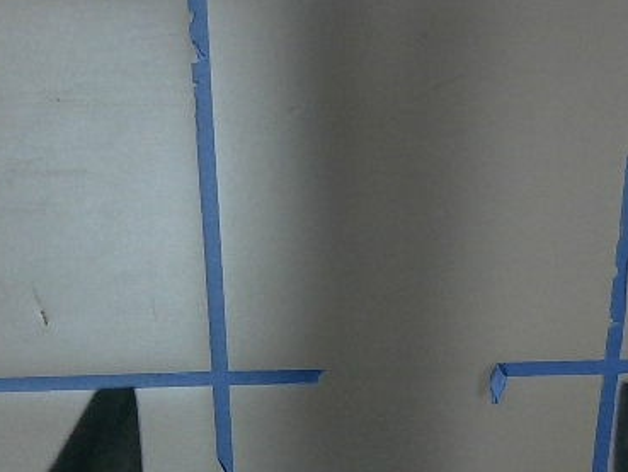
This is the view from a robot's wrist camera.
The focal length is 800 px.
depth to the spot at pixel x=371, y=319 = 474 mm
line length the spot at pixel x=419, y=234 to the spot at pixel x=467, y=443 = 145 mm
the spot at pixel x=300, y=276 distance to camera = 464 mm
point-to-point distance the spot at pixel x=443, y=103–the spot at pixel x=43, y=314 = 261 mm
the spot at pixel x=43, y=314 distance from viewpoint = 471 mm
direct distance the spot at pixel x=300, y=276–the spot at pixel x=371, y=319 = 50 mm
